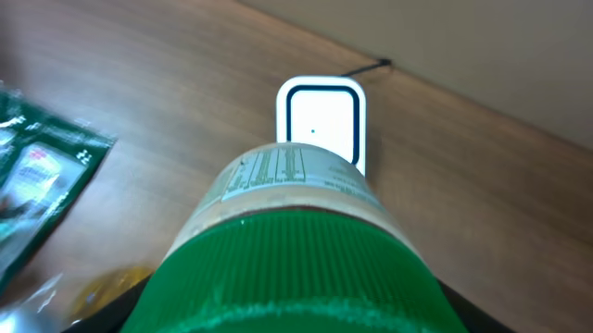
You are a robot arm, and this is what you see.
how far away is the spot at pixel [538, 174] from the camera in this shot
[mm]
approx. 399mm
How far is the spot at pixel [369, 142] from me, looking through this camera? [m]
approx. 0.379m
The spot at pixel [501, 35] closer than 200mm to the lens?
no
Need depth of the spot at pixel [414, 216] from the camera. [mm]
approx. 363mm
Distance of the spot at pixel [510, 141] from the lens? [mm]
approx. 407mm
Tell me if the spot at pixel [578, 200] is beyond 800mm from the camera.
no
